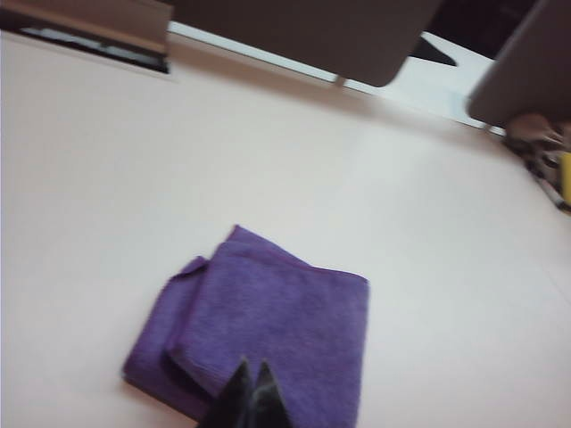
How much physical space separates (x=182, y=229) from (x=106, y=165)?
0.096 metres

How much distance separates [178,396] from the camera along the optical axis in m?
0.246

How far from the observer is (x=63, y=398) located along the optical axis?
0.231 metres

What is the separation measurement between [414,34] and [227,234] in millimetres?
542

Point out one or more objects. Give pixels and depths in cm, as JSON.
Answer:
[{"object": "cloth", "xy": [268, 325], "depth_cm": 30.8}]

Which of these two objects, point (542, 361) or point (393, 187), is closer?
point (542, 361)

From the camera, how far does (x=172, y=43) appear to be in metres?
0.605

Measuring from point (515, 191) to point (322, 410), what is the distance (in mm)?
642

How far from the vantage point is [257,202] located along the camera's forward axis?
0.425 m

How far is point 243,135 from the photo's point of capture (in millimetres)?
505

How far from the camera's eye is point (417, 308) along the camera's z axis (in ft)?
1.348

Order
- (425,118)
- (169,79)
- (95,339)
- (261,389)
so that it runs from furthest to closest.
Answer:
(425,118), (169,79), (95,339), (261,389)

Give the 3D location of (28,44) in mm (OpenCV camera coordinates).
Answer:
(-299, -193, 457)

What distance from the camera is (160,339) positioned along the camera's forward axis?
255 mm

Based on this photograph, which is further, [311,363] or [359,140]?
[359,140]

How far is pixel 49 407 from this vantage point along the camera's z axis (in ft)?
0.740

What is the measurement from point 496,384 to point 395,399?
12.3 cm

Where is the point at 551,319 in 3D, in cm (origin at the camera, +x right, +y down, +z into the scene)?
(31.6, 12.8, 49.8)
